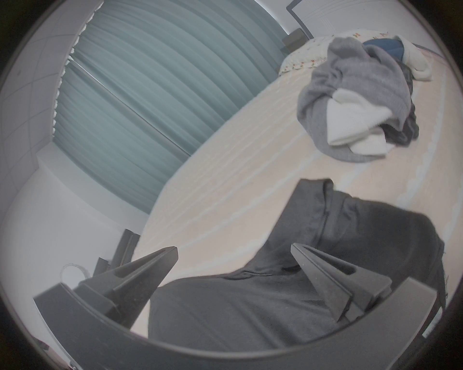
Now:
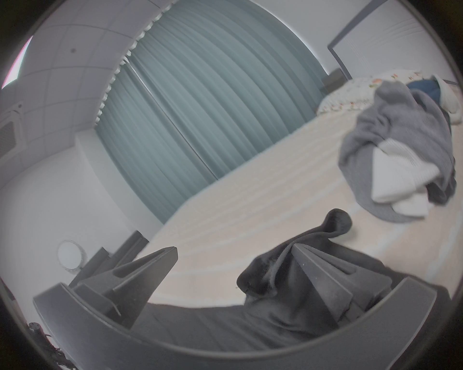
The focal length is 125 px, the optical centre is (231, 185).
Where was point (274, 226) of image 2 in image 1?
[248, 183]
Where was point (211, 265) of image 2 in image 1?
[202, 232]
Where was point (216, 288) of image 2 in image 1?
[210, 250]
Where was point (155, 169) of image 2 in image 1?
[126, 162]
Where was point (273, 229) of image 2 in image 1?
[247, 186]
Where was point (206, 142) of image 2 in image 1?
[171, 121]
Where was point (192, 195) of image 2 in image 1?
[170, 178]
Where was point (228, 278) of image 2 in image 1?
[218, 237]
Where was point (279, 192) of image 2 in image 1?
[249, 153]
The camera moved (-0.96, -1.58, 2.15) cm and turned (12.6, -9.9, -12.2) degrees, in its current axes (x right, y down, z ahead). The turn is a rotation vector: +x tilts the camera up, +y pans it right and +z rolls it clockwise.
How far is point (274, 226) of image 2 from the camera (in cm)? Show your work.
In image 1: (248, 183)
Lens distortion: small
Corrected for the turn = (248, 183) rotated by (-12.6, 9.9, 12.2) degrees = (268, 218)
Parallax in y = 218 - 226 = -8 px, too small to triangulate
Estimated depth ≈ 24.3 cm
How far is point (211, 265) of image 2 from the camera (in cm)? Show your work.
In image 1: (202, 232)
Lens distortion: too large to triangulate
Estimated depth ≈ 25.7 cm
